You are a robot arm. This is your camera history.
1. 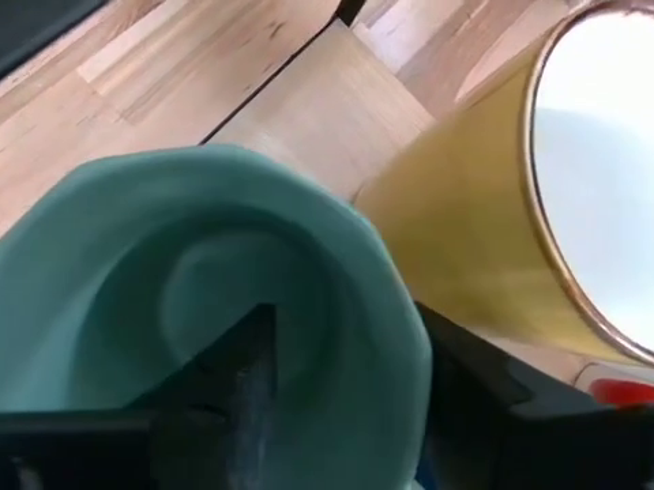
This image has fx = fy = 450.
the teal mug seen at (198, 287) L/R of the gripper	Left.
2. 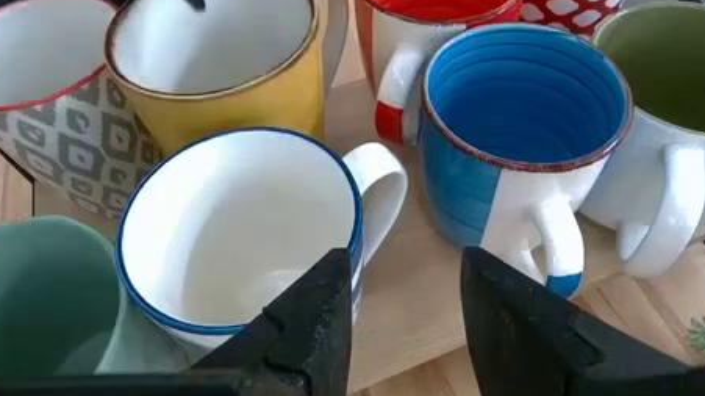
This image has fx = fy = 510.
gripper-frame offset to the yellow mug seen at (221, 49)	Left by 8.2cm / up by 2.9cm / forward by 17.0cm.
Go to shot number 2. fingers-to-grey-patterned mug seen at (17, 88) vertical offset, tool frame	Up by 1.0cm.
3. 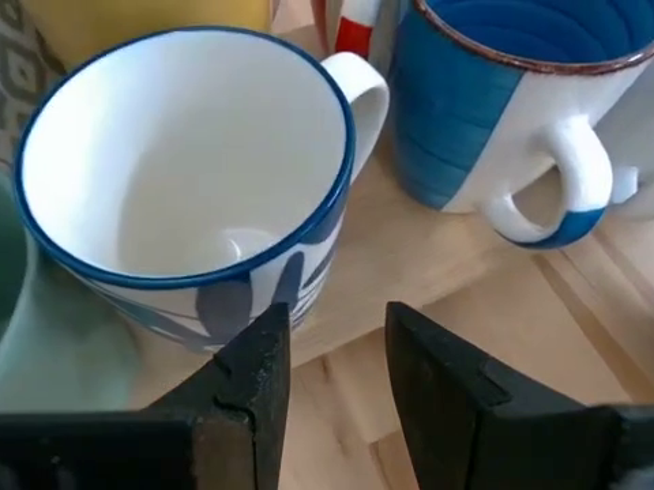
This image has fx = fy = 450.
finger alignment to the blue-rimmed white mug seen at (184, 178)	Left by 5.0cm / up by 2.4cm.
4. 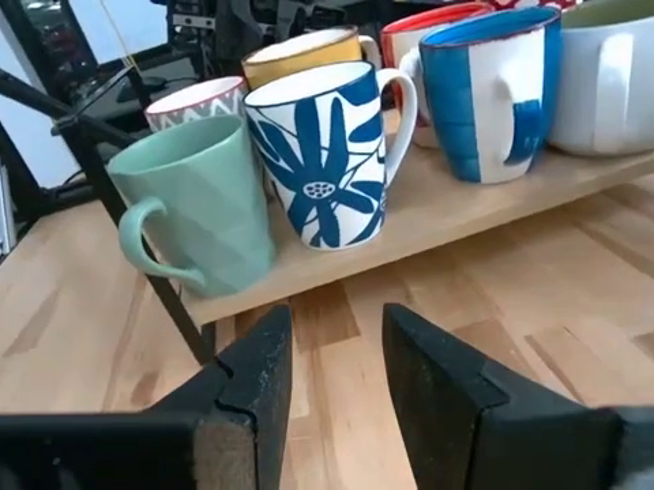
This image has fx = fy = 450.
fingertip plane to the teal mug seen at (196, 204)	14.6cm.
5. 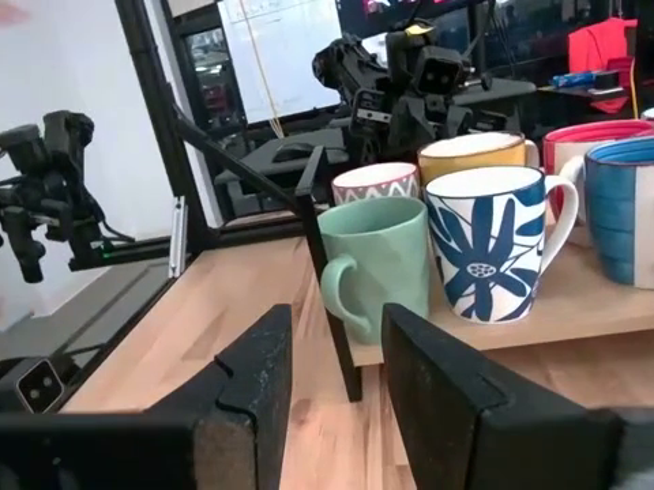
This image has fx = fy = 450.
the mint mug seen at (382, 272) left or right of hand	Right.
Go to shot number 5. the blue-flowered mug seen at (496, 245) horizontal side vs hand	Right.
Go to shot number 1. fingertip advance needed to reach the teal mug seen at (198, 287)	1.3cm.
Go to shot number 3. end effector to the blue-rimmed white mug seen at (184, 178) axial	5.5cm.
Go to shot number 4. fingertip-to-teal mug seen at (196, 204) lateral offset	Left by 6.8cm.
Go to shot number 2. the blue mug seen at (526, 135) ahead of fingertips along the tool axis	15.9cm.
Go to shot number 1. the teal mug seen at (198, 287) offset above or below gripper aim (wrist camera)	Up by 0.3cm.
